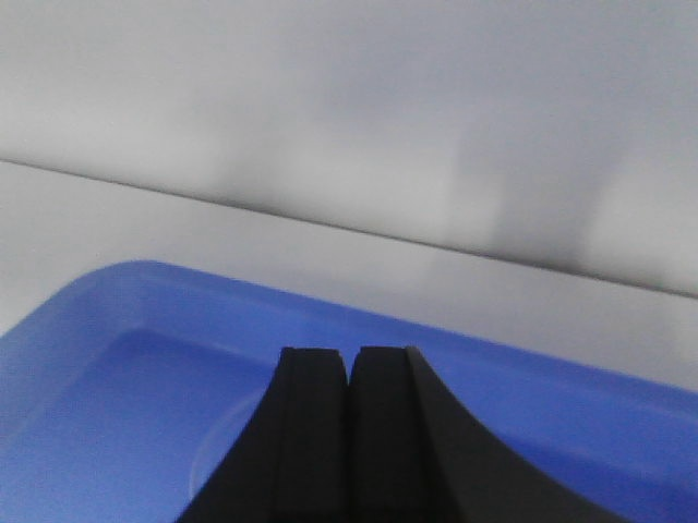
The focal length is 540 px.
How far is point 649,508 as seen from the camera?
227 millimetres

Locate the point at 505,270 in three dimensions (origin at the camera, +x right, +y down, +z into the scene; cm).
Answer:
(10.0, 1.8, 34.4)

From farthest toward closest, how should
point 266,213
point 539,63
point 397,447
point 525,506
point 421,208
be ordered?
point 266,213
point 421,208
point 539,63
point 397,447
point 525,506

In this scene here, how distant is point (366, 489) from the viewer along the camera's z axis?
0.073 meters

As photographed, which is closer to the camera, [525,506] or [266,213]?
[525,506]

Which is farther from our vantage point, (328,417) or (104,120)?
(104,120)

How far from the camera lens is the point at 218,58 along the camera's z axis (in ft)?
1.157

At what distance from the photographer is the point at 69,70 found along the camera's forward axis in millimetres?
402

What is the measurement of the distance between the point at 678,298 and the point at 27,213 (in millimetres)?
450

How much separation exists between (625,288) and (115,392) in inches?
11.60

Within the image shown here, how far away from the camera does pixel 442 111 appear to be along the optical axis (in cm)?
32.1

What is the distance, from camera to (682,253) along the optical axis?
324mm

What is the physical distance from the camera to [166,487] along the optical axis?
23.1cm

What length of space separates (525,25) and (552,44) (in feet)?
0.056

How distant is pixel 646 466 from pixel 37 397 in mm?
279

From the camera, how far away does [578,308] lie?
315 mm

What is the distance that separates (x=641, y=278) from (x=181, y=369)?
0.922 feet

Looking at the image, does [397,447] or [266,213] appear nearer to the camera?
[397,447]

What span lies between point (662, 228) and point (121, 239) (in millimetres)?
346

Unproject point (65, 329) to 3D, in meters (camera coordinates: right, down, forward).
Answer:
(-0.139, 0.043, 0.268)

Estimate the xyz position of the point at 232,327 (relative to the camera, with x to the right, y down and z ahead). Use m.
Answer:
(-0.061, 0.045, 0.284)

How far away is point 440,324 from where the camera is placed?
303 mm

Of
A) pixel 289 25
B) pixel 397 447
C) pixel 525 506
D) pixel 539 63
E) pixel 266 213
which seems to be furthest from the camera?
pixel 266 213
